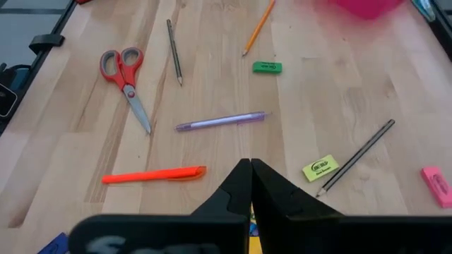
When pixel columns are numbered from the left, which object has the smaller column index, the scissors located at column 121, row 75 or the pink eraser? Answer: The scissors
To move the view from the scissors over to the pink eraser, should the camera pan right or left? Answer: Right
